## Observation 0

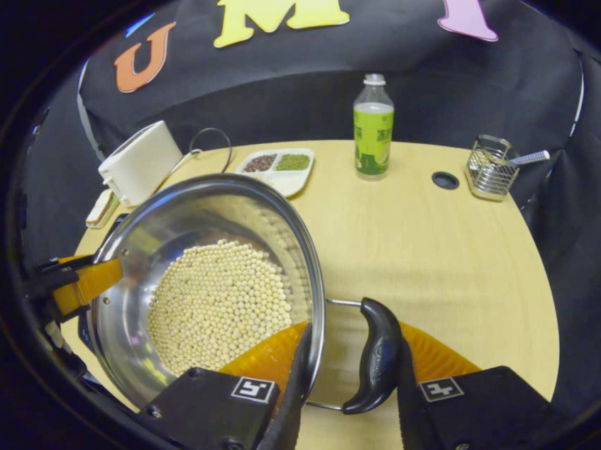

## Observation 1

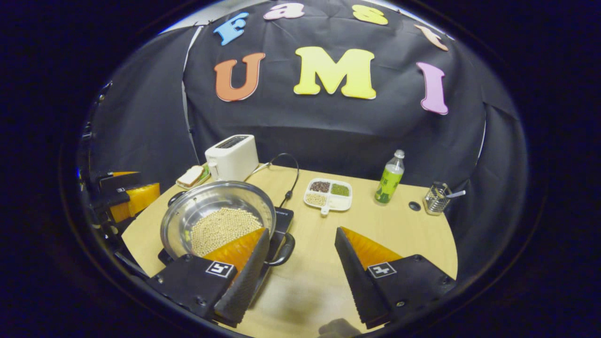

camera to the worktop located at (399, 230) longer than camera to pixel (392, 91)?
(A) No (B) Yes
(A) No
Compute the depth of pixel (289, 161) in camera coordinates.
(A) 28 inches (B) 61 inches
(A) 28 inches
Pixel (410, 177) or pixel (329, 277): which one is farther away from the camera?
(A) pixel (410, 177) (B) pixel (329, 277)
(A) pixel (410, 177)
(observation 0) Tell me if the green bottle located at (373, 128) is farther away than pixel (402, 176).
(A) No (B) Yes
(A) No
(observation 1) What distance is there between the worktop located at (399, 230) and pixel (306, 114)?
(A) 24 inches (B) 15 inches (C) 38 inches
(A) 24 inches
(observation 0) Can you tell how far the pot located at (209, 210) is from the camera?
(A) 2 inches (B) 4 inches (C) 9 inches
(C) 9 inches
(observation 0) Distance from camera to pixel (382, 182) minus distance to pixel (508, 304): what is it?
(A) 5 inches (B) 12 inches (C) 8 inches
(C) 8 inches
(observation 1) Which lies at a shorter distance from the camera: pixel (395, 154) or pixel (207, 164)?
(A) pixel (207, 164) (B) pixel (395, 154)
(B) pixel (395, 154)
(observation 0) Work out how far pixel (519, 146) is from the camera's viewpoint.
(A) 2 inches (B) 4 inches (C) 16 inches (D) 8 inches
(C) 16 inches
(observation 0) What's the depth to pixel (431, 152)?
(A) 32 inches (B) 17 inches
(B) 17 inches
